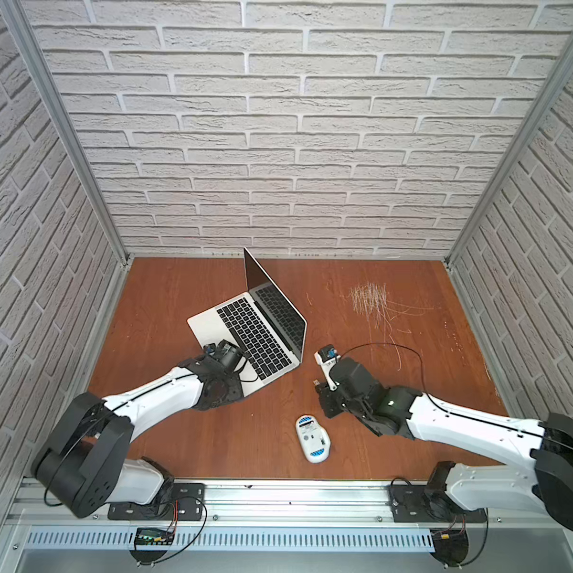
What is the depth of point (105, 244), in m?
1.171
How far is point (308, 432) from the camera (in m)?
0.826
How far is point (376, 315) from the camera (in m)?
1.078
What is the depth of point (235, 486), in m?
0.792
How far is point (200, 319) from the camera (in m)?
1.061
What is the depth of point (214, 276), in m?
1.181
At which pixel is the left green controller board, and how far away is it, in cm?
(145, 536), 73.6 cm
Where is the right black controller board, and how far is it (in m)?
(449, 544), 0.725 m
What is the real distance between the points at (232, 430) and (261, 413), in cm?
8.3
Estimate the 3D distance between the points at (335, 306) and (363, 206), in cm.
33.4
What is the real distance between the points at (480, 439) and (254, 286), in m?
0.765
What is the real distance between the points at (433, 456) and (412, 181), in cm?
75.8
